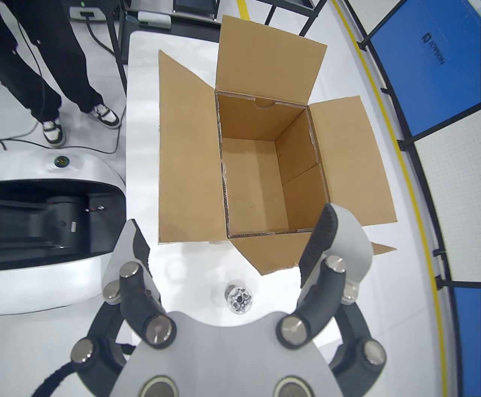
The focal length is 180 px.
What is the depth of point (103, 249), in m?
0.731
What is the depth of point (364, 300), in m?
1.288
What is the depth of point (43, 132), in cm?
95.9
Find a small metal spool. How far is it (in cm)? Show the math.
Position in the image: (238, 298)
Edge pixels: (225, 299), (252, 299)
Size in the image = 252 - 225 = 27 px
Real size ≈ 6.0 cm
Distance from the camera = focal length · real size / size in the image = 180 · 6.0 / 27 = 40.0 cm
